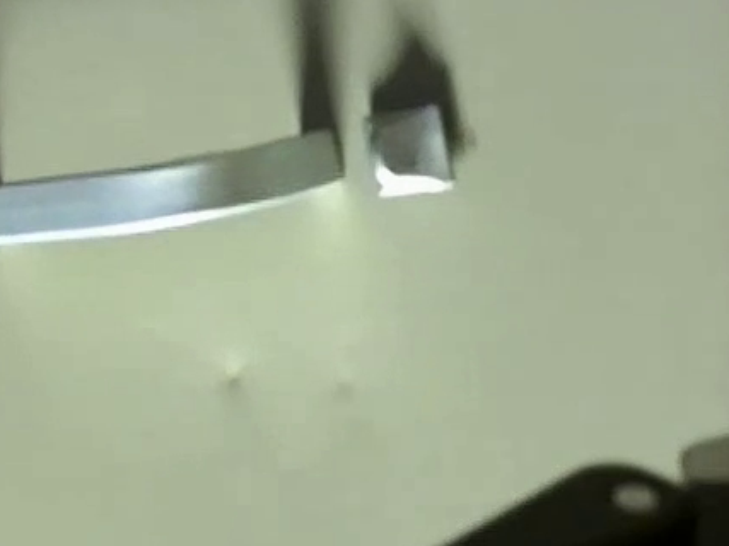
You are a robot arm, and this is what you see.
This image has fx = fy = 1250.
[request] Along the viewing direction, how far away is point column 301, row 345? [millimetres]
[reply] approx. 218 mm
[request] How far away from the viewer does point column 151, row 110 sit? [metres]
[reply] approx. 0.23 m
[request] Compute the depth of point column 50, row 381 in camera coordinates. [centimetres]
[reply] approx. 26 cm
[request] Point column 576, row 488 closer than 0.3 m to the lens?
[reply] yes
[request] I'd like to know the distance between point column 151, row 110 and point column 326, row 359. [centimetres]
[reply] approx. 5 cm
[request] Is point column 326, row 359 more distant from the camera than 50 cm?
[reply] no
